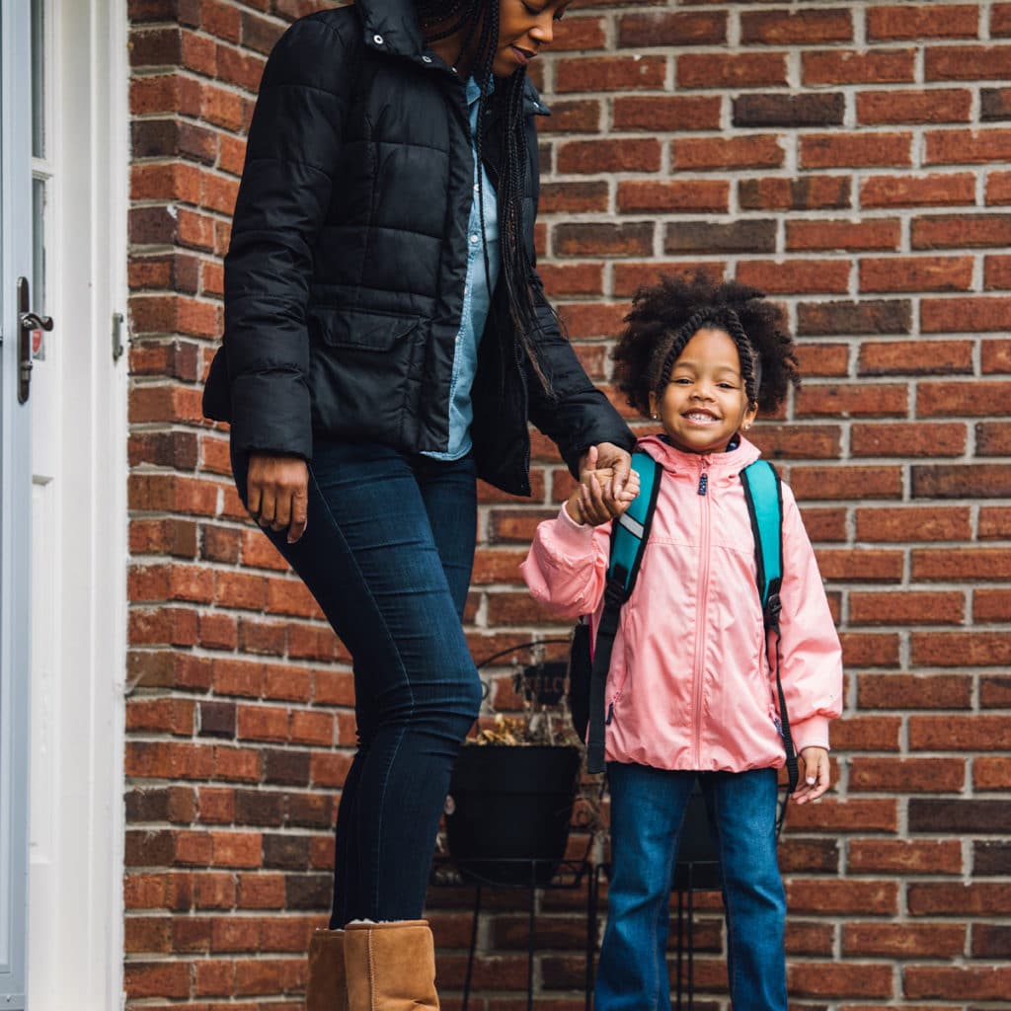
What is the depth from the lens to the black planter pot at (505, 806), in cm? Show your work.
Edge pixels: (515, 745), (515, 885)
True size across the view ≈ 30.8 cm
Size in the image = 885 − 745 = 140 px
Focal length ≈ 3210 px
Distance = focal length × true size ÷ size in the image = 3210 × 30.8 ÷ 140 = 706.2 cm
